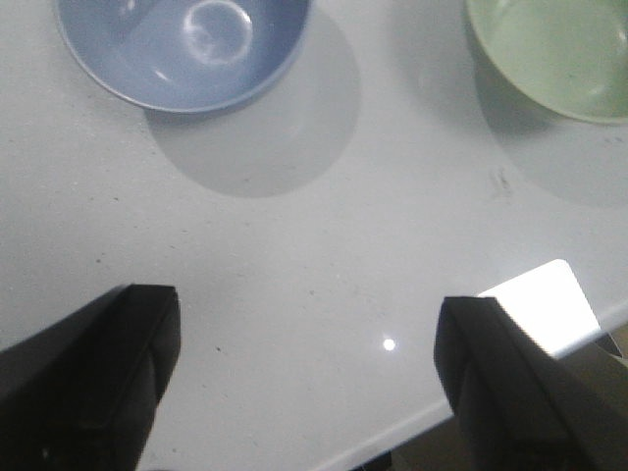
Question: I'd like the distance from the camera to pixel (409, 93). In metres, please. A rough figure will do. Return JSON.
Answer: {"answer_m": 0.30}

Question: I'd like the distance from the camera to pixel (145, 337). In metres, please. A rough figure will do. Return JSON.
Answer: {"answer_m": 0.09}

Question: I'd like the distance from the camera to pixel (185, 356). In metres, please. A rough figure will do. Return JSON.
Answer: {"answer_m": 0.28}

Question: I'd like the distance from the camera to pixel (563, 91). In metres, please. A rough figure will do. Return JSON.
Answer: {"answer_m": 0.30}

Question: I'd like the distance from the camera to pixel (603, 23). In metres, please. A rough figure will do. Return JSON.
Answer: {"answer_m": 0.31}

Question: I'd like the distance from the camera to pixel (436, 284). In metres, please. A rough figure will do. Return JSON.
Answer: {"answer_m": 0.29}

